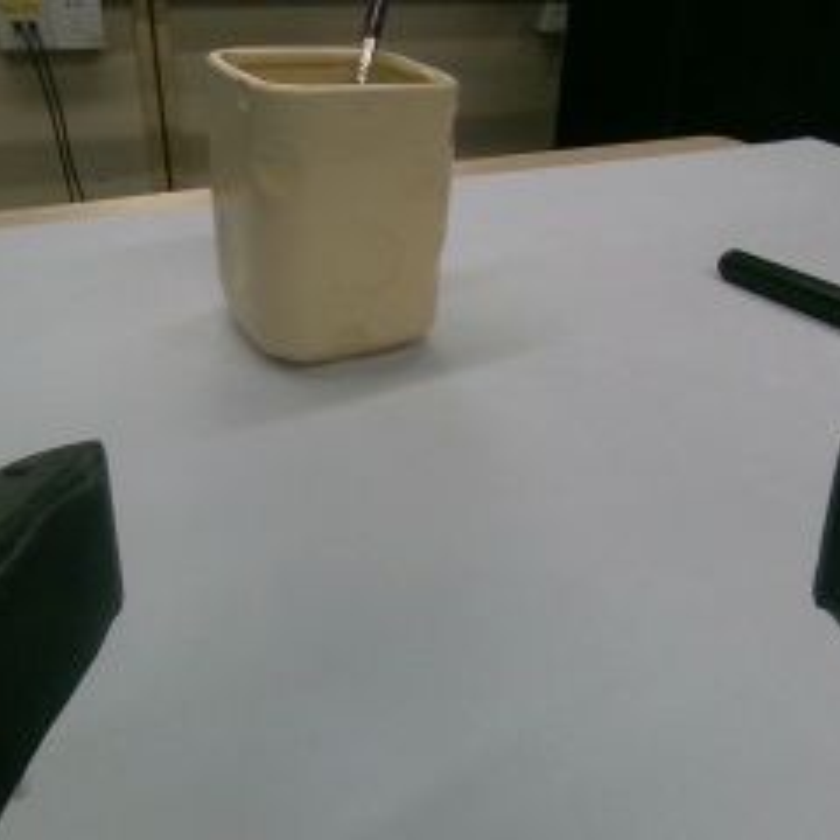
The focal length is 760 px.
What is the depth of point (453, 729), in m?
0.181
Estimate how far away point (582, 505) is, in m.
0.252
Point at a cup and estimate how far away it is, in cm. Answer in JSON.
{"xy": [334, 148], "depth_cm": 26.2}
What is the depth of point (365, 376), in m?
0.313
